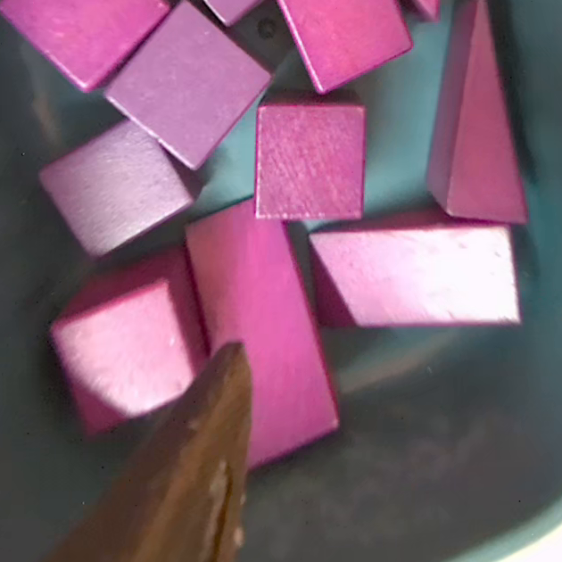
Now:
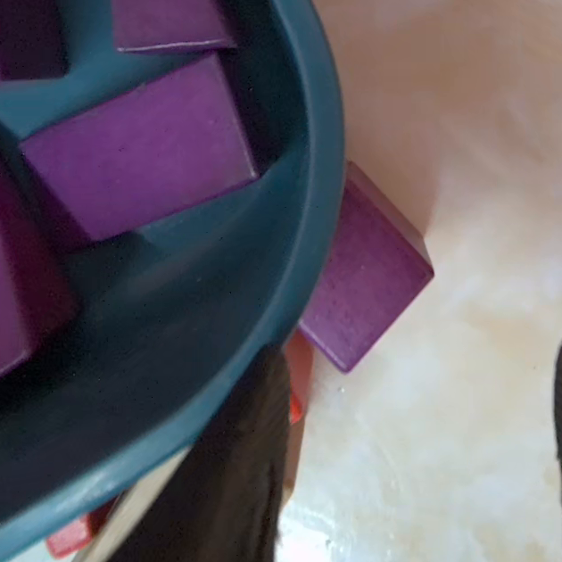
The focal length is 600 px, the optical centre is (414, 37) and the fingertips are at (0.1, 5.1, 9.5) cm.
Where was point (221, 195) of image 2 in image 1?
[490, 332]
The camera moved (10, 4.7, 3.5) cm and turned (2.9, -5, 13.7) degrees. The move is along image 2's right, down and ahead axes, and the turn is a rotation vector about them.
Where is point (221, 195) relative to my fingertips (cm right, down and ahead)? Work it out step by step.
Same point in image 1: (490, 332)
Lens distortion: small
Corrected for the turn = (490, 332) rotated by (-2.9, 5, -13.7) degrees = (621, 343)
Parallax in x = 621 − 221 = 400 px
Pixels from centre = 621 − 414 = 207 px
Depth = (focal length × move right − pixels from centre × move ahead) ÷ parallax = (600 × 10 − 207 × 3.5) ÷ 400 = (6000 − 724.5) ÷ 400 = 5275.5 ÷ 400 = 13.2 cm
Right of the camera ≈ -4.3 cm
Down from the camera ≈ 3.3 cm
Offset = (right, down, depth) − fingertips = (-4.3, 3.3, 13.2) − (0.1, 5.1, 9.5) = (-4.4, -1.8, 3.7) cm
If I closed now, would that point be between the fingertips? no
